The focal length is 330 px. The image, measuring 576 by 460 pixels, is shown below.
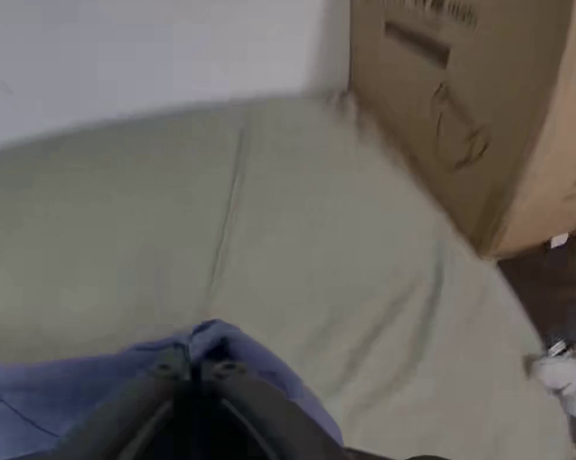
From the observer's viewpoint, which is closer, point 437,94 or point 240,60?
point 437,94

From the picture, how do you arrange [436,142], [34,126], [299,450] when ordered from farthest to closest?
[34,126] > [436,142] > [299,450]

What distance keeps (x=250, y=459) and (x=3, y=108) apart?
1022 mm

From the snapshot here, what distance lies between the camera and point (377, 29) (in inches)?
24.42

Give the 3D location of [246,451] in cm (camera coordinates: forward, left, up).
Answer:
(7.4, 0.7, -5.7)

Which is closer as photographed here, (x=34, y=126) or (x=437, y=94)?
(x=437, y=94)

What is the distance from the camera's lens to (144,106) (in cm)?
76.7

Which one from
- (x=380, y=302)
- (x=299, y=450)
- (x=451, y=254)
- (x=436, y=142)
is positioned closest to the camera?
(x=299, y=450)

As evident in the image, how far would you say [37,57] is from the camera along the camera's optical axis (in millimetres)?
585

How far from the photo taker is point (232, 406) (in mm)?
80

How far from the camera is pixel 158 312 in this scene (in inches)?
14.57

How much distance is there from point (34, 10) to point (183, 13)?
14.73 inches

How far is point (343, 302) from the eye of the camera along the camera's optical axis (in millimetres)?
395

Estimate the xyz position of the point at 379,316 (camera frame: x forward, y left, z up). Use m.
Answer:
(0.384, -0.112, -0.101)

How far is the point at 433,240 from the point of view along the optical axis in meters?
0.471

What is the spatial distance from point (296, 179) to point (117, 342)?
37.4 centimetres

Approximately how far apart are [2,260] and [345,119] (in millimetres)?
739

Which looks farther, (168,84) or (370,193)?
(168,84)

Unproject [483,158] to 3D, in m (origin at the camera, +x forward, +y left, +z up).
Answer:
(0.421, -0.280, 0.092)

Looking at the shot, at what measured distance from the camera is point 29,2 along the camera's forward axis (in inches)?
19.11

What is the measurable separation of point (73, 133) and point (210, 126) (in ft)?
1.256

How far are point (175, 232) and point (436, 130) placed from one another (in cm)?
45.3

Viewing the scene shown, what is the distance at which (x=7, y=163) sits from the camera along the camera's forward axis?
627 mm
